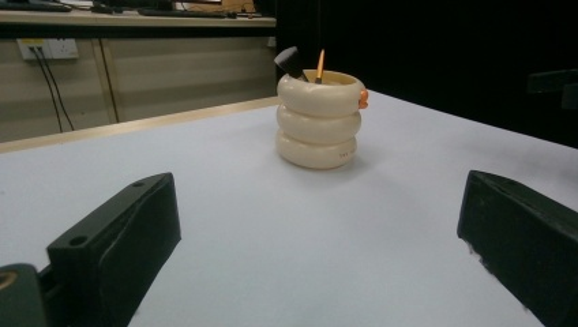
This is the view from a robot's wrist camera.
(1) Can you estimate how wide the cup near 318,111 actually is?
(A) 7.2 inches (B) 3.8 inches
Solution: B
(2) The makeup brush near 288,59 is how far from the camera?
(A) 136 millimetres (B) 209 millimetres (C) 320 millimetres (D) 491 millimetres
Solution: C
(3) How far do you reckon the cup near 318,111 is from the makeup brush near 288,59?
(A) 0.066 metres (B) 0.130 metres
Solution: A
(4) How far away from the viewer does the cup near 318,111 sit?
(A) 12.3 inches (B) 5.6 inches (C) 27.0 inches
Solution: A
